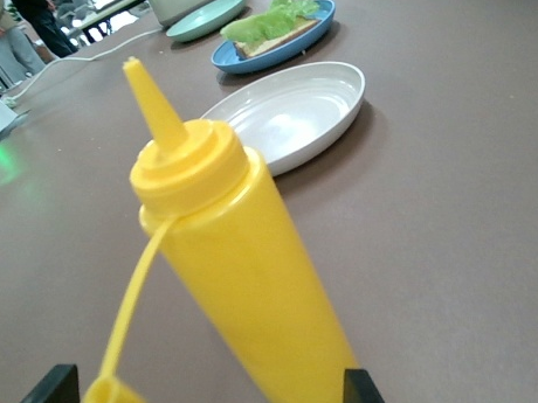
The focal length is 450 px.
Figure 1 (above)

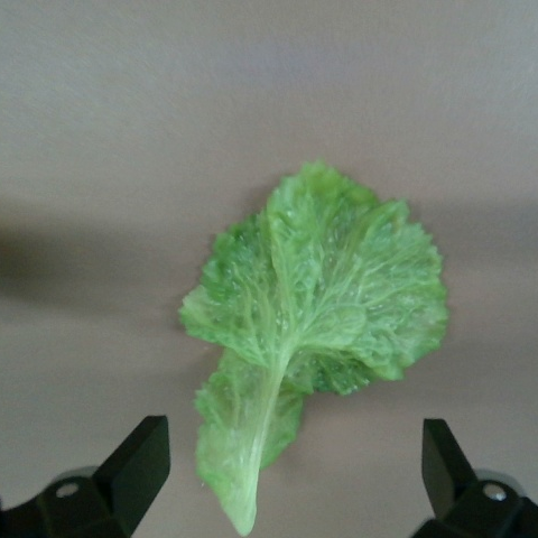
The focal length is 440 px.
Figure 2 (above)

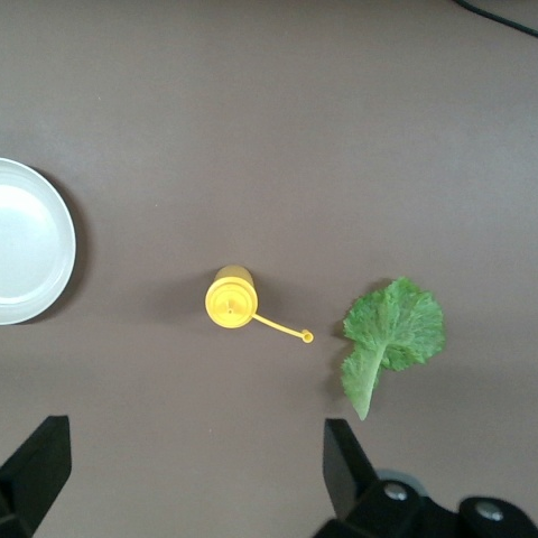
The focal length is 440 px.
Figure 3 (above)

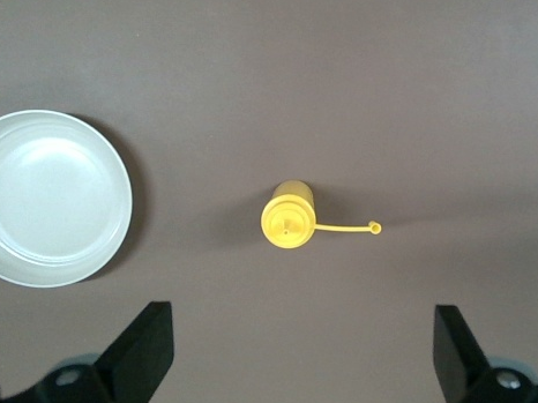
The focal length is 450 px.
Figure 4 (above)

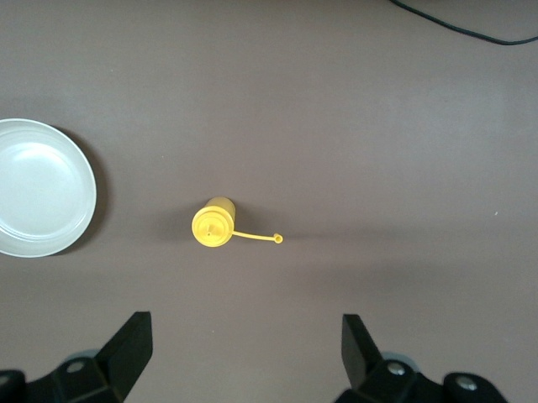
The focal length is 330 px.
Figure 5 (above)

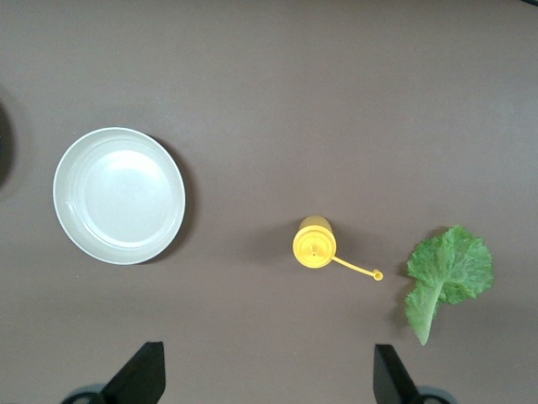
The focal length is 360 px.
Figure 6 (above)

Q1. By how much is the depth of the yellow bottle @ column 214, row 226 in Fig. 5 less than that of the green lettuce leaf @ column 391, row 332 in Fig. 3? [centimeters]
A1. 15.2 centimeters

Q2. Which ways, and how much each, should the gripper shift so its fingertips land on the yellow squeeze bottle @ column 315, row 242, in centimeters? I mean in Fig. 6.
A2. Right: 3.3 centimeters, up: 1.4 centimeters, forward: 21.6 centimeters

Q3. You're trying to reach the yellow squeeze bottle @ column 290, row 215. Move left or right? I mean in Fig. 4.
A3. Left

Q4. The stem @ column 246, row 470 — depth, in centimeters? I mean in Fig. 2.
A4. 19.7 centimeters

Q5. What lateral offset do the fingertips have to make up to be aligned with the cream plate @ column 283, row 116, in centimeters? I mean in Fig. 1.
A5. Right: 5.4 centimeters

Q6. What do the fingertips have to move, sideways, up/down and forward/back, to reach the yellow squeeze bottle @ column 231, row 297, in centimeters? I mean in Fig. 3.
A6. Right: 1.5 centimeters, up: 1.1 centimeters, forward: 21.9 centimeters

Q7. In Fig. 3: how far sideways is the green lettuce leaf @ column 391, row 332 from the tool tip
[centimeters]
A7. Right: 20.6 centimeters

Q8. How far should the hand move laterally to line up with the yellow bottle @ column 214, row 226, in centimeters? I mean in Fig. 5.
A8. Left: 5.0 centimeters

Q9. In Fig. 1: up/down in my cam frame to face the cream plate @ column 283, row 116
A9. Up

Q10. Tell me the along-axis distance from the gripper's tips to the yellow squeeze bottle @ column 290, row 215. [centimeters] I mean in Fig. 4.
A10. 21.5 centimeters

